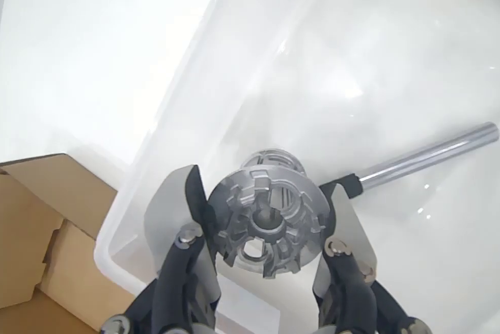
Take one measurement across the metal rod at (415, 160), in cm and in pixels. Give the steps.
True span ≈ 10.5 cm
Edges: (360, 182), (498, 129)
Span in pixels = sqrt((498 - 360)^2 + (182 - 129)^2) = 148 px
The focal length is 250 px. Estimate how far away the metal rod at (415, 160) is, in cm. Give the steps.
Distance from the camera = focal length * true span / span in pixels = 250 * 10.5 / 148 = 17.7 cm
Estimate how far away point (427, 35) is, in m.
0.163
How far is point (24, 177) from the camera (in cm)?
18.2
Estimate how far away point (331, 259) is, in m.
0.087
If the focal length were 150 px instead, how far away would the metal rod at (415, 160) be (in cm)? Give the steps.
Distance from the camera = focal length * true span / span in pixels = 150 * 10.5 / 148 = 10.6 cm
